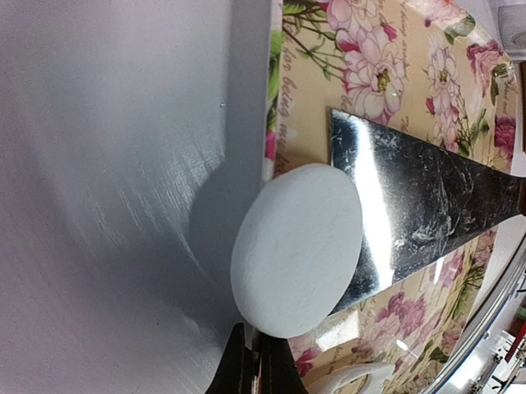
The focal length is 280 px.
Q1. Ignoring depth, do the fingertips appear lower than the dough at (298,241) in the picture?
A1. yes

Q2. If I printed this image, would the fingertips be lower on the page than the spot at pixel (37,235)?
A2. yes

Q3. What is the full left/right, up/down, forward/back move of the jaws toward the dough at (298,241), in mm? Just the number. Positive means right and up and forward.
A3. [+11, +43, -1]

